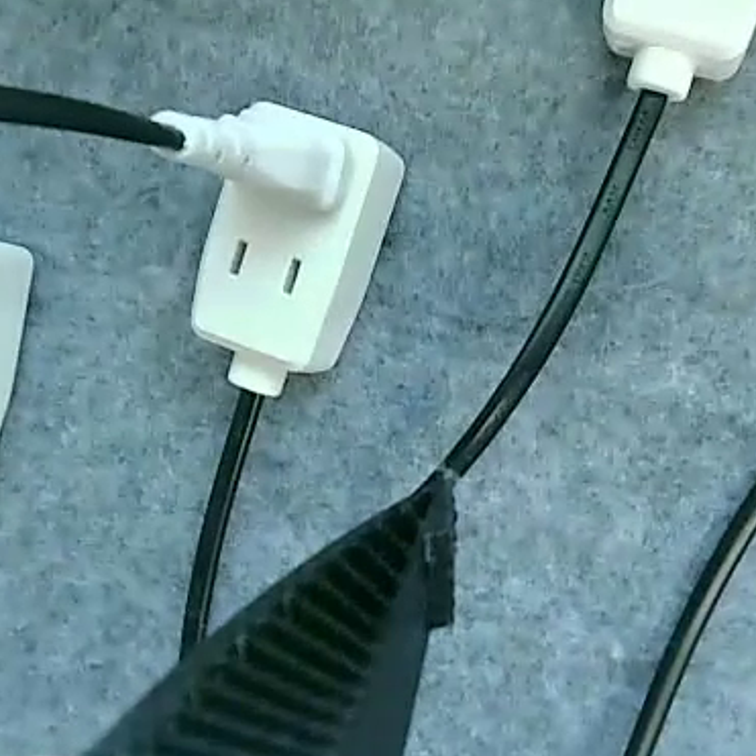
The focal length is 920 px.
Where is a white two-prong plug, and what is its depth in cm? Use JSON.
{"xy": [312, 184], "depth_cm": 16.7}
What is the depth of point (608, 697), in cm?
18.6
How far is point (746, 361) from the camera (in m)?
0.181
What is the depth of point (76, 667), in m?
0.203
